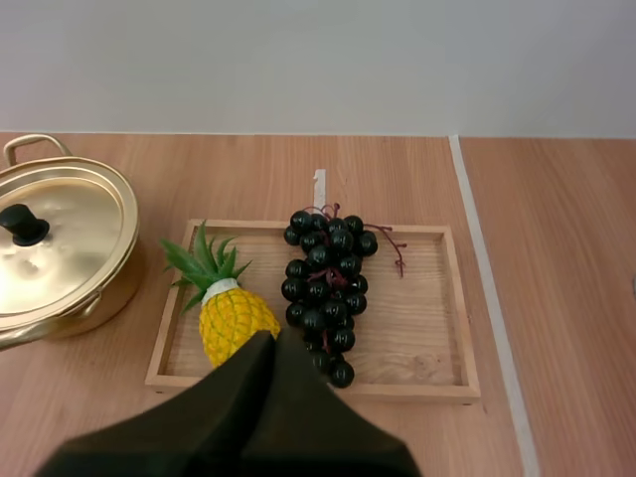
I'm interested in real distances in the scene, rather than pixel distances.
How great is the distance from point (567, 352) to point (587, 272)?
0.091 metres

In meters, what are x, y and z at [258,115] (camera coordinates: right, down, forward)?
(-0.073, -0.151, 0.458)

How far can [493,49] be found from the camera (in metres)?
0.379

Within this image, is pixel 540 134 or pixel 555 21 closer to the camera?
pixel 555 21

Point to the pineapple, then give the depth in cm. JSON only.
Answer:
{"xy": [234, 318], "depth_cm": 28.4}

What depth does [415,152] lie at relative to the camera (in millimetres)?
463

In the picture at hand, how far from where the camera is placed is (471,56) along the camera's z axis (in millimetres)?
387

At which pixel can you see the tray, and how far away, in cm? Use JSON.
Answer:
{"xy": [427, 328], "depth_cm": 33.9}

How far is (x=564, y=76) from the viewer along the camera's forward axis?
40.3 cm

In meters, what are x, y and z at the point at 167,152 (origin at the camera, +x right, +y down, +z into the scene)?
(-0.186, -0.109, 0.467)

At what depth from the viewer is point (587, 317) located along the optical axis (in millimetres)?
351

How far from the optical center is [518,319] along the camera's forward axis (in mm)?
350

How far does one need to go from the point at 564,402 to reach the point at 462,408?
0.279 ft

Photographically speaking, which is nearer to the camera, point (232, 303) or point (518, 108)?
point (232, 303)

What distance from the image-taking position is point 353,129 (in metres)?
0.473

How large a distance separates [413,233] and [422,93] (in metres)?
0.166

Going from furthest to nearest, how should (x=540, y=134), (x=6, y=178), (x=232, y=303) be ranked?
(x=540, y=134), (x=6, y=178), (x=232, y=303)

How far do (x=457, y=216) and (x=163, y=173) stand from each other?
337mm

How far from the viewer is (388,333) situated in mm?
337
